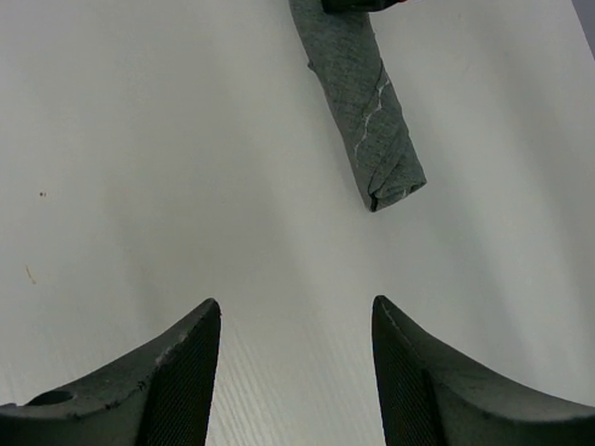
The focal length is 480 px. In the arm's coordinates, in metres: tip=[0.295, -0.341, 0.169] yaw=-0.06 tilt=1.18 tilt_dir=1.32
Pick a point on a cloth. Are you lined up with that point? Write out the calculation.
Cloth: pixel (340, 41)
Spot straight below the gripper: (189, 338)
Gap right in the picture ~ 0.088 m
Gap up in the picture ~ 0.209 m
Picture right, in the arm's axes = (cos(yaw), sin(yaw)) = (cos(-0.06), sin(-0.06)) = (0.998, -0.060)
Picture up, in the arm's axes = (-sin(yaw), cos(yaw)) = (0.060, 0.998)
Move = gap right * picture right + gap up * picture up = 0.088 * (0.998, -0.060) + 0.209 * (0.060, 0.998) = (0.100, 0.203) m
Goal = tip + move = (0.295, -0.341) + (0.100, 0.203) = (0.395, -0.138) m
Length of the move = sqrt(0.100**2 + 0.203**2) = 0.226 m
Lined up (within 0.02 m)? 0.226 >= 0.02, so no
